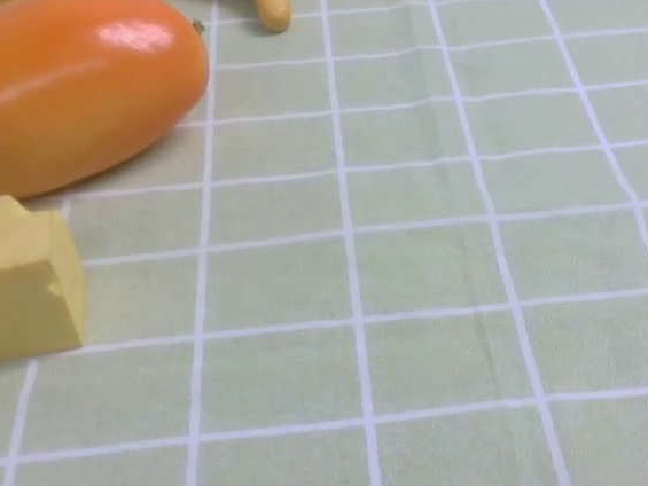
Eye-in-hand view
camera-to-spot at pixel (406, 99) distance - 0.407 meters
the spot at pixel (221, 147) or the spot at pixel (107, 445) farther away - The spot at pixel (221, 147)
the spot at pixel (455, 421) range from camera - 0.282 meters
true distance the spot at pixel (291, 238) to the spot at pixel (53, 107) - 0.090 meters
